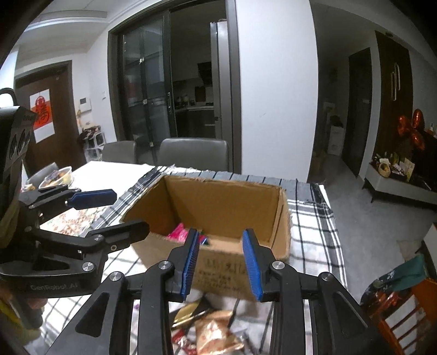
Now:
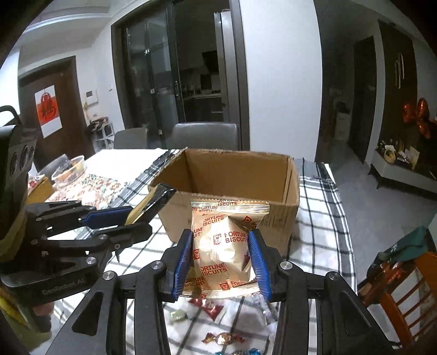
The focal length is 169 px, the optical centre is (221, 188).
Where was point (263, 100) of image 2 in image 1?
[256, 114]
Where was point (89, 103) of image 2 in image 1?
[83, 110]
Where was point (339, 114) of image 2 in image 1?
[333, 128]
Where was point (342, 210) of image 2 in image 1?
[337, 239]
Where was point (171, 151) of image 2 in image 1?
[158, 169]
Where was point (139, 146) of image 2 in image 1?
[127, 160]
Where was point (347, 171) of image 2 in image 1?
[340, 186]
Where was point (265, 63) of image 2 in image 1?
[259, 76]
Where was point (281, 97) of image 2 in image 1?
[275, 111]
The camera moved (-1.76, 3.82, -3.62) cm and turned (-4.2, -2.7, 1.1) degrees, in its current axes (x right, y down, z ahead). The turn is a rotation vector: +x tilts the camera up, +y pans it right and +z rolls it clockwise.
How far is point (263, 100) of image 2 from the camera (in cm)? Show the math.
Same point in image 1: (256, 114)
Lens distortion: too large to triangulate
Estimated depth ≈ 117.3 cm
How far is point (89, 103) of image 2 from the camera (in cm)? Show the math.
Same point in image 1: (83, 110)
Lens distortion: too large to triangulate
Estimated depth ≈ 158.6 cm
